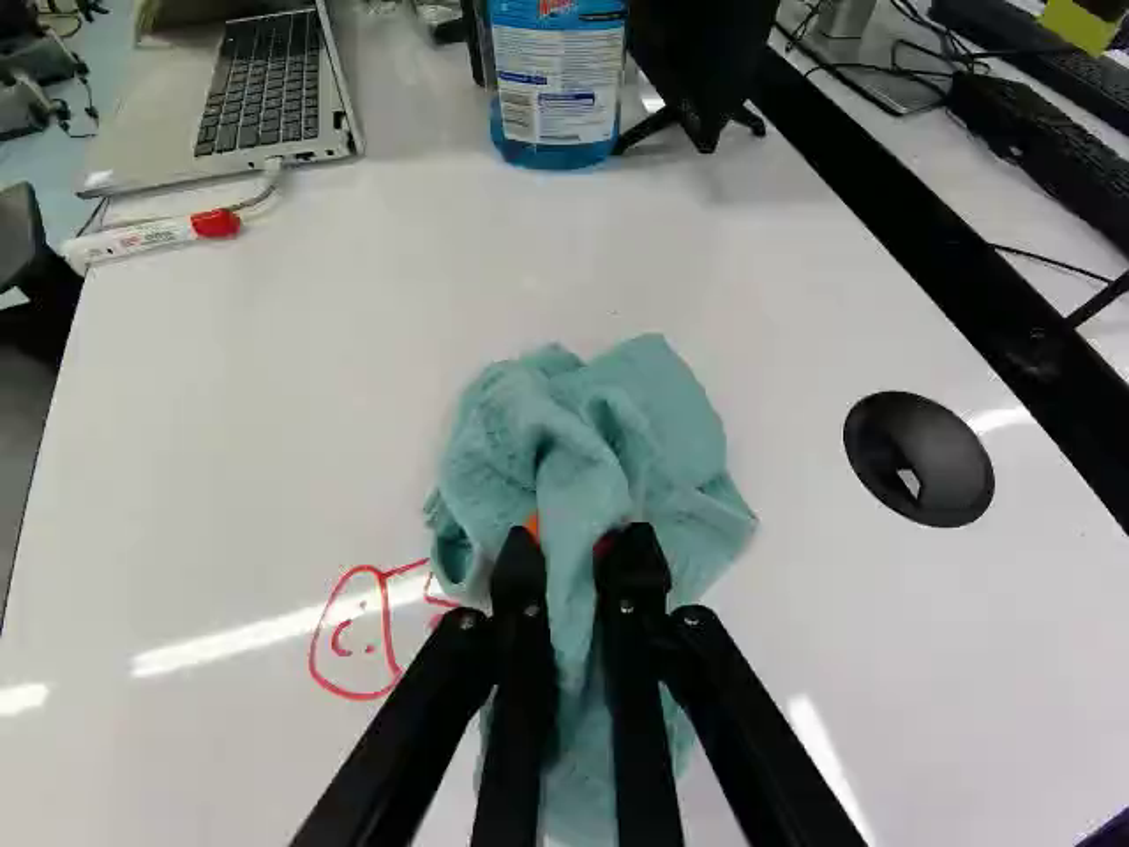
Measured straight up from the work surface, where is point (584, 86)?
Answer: 2.5 in
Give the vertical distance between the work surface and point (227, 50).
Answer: 0.7 in
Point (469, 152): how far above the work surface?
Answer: 0.0 in
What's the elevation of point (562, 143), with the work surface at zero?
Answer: 0.9 in
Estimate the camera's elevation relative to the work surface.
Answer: 8.7 in
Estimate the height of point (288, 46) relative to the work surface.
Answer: 0.7 in
